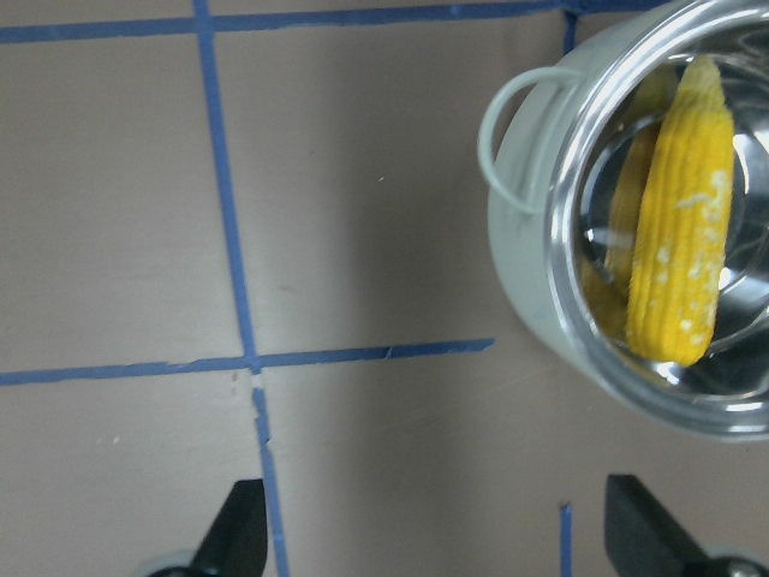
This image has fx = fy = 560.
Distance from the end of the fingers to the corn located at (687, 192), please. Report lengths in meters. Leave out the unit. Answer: 0.251
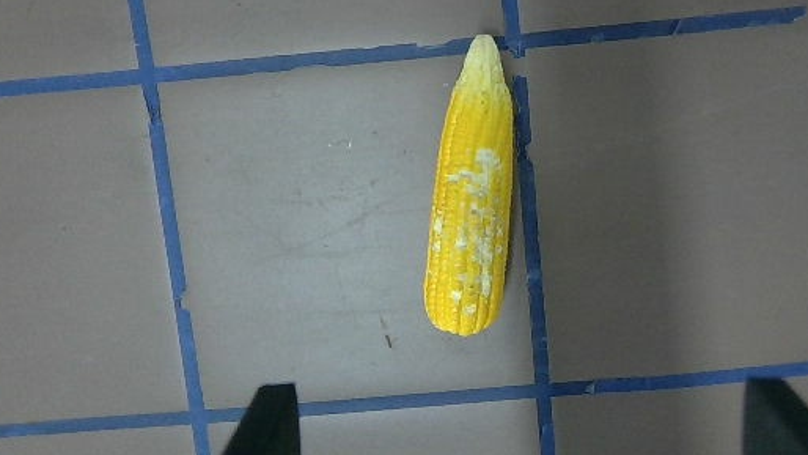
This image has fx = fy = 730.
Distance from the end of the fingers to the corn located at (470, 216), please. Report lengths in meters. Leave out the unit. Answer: 0.281
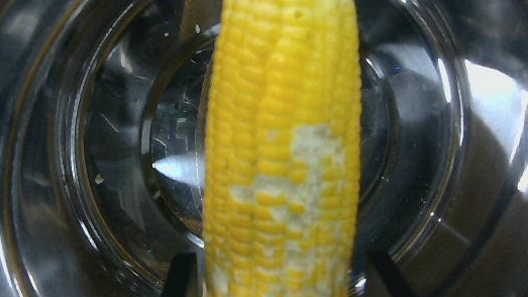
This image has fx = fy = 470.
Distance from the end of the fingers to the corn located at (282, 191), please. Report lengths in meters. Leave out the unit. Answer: 0.042
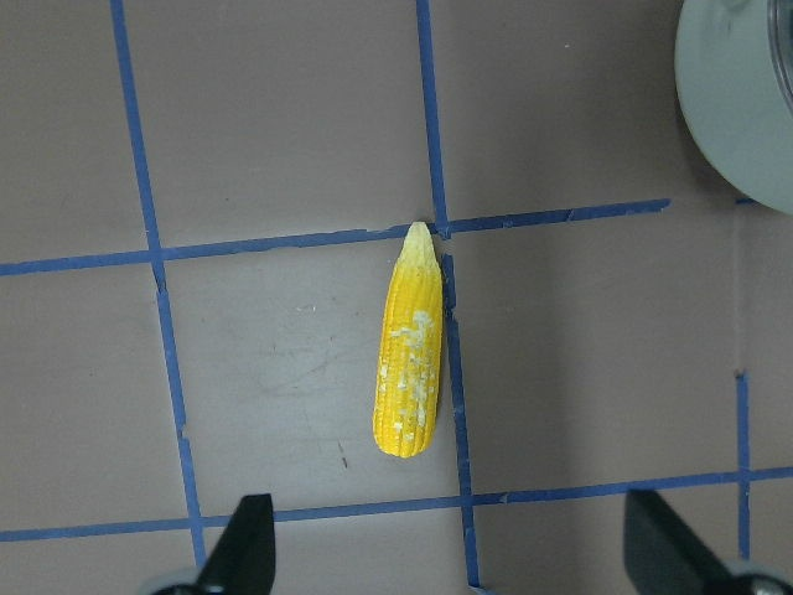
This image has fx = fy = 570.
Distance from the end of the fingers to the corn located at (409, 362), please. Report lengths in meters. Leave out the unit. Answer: 0.284
